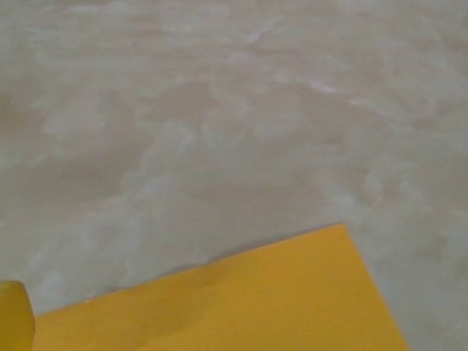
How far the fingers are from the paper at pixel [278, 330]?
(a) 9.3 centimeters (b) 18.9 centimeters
(a) 9.3 centimeters

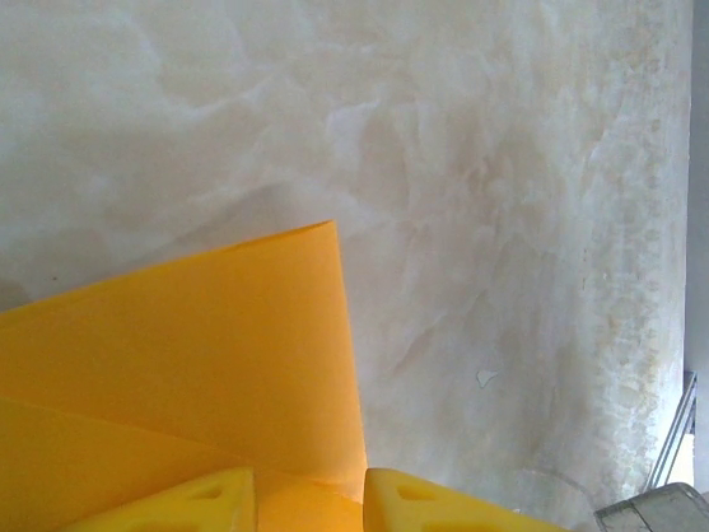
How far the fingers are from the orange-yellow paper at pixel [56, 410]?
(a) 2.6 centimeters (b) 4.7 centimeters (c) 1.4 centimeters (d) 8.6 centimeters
(b) 4.7 centimeters

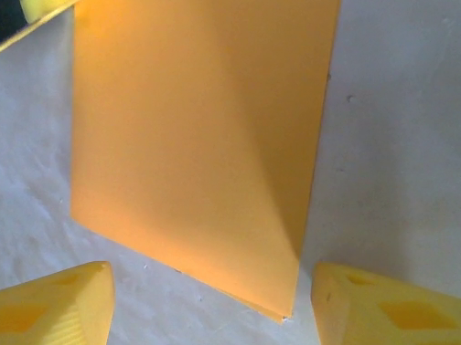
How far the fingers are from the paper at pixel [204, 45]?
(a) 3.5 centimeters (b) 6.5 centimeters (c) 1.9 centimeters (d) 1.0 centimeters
(b) 6.5 centimeters

